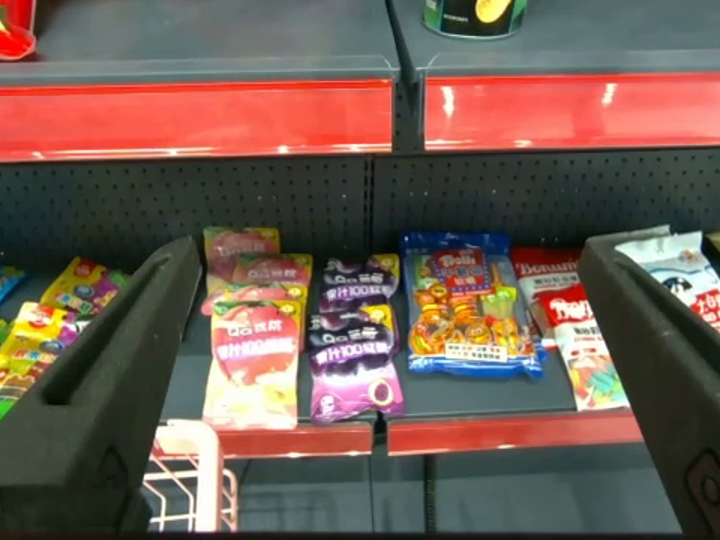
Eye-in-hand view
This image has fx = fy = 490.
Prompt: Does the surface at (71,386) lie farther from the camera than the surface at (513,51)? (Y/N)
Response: N.

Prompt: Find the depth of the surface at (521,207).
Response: 73.6 cm.

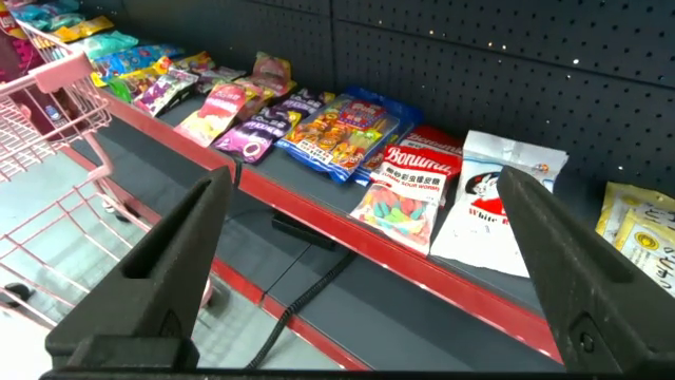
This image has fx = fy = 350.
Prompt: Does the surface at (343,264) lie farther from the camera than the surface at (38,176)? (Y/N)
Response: N.

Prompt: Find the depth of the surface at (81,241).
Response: 121.1 cm.

